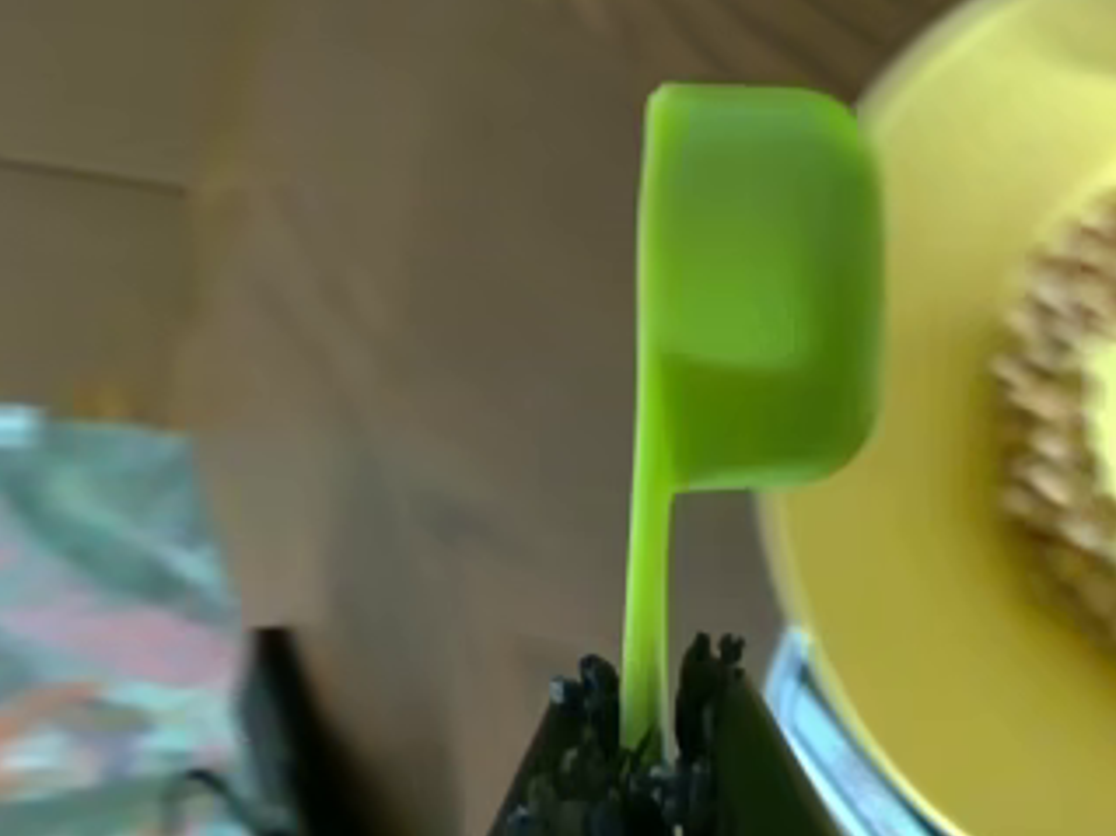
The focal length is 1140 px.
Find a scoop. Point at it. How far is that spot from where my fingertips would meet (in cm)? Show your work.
Where the fingertips would meet: pixel (620, 778), depth ≈ 9.5 cm
Scoop: pixel (760, 190), depth ≈ 10.6 cm
Forward = object depth − fingertip depth = 10.6 − 9.5 = 1.1 cm
Right of the fingertips ≈ 1.3 cm
Down from the fingertips ≈ -5.1 cm
Total distance = √(forward² + right² + down²) = √(1.1² + 1.3² + (-5.1)²) = 5.4 cm
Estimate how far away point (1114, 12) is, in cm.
15.1
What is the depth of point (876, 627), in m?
0.179
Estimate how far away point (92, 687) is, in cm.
103.0
